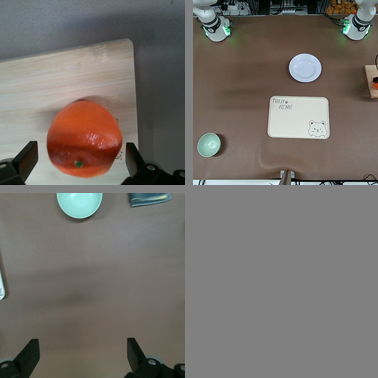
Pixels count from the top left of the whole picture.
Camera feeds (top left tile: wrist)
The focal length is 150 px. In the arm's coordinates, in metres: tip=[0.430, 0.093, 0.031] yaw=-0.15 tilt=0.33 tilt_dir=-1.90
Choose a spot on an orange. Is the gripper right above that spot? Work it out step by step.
Orange: pixel (84, 138)
Where the gripper would land: (82, 150)
Error right in the image ≈ 0.007 m
Error up in the image ≈ 0.040 m
Image right, in the arm's axes = (cos(yaw), sin(yaw)) = (cos(-0.15), sin(-0.15)) = (0.989, -0.149)
Image up, in the arm's axes = (-sin(yaw), cos(yaw)) = (0.149, 0.989)
Move = error right · image right + error up · image up = 0.007 · (0.989, -0.149) + 0.040 · (0.149, 0.989) = (0.013, 0.039) m
Goal = tip + move = (0.430, 0.093) + (0.013, 0.039) = (0.443, 0.132) m
Distance to move = √(0.013² + 0.039²) = 0.041 m
Lined up (within 0.02 m)? 0.041 ≥ 0.02, so no
